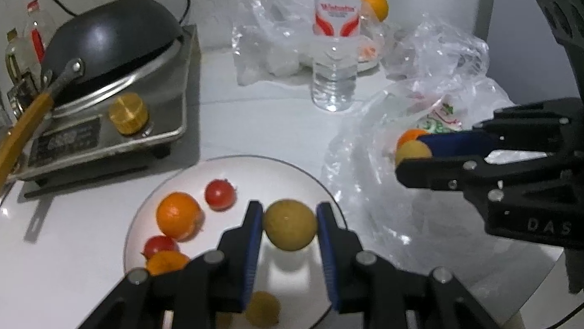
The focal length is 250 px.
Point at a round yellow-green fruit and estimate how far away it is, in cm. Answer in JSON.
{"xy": [290, 223], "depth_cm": 10.7}
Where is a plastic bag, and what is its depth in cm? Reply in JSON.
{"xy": [274, 40], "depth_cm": 35.8}
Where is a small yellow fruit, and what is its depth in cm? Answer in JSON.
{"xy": [412, 149], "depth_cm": 14.3}
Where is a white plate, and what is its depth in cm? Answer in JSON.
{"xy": [293, 276], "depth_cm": 17.3}
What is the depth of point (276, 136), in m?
0.317
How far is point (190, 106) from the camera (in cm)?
38.2
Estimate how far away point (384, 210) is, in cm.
21.0
